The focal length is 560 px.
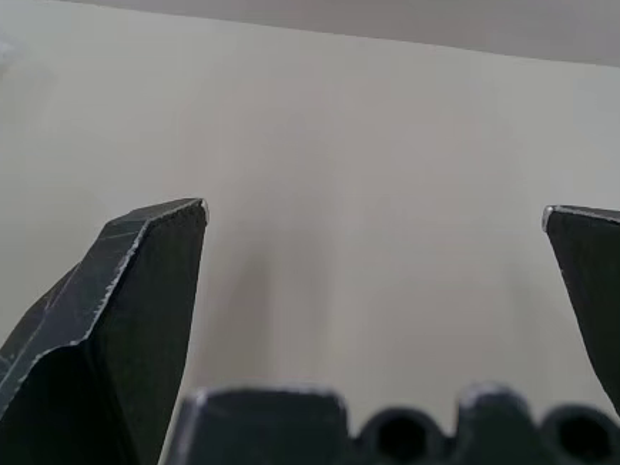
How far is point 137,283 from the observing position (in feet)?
0.239

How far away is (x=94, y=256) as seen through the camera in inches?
2.84

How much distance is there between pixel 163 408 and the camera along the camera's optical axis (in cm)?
7.5

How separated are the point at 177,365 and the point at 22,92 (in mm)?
110

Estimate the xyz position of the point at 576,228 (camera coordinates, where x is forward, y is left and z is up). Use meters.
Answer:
(0.090, -0.044, 0.001)

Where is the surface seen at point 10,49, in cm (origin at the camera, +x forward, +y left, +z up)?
(16.1, 8.6, 5.3)

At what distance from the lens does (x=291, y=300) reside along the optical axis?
0.123 meters

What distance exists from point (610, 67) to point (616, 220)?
156 millimetres

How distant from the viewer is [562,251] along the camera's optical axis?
3.77 inches

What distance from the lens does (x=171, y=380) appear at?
77 millimetres

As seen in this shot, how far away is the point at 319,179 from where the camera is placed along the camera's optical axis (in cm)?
14.4

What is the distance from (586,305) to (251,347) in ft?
0.208

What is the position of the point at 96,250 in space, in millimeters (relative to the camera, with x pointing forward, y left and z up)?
(73, 27, -2)

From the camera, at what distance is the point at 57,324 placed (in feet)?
0.205

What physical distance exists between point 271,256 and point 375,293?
0.98 inches

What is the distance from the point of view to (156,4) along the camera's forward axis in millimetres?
185

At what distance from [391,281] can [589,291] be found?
1.85 inches
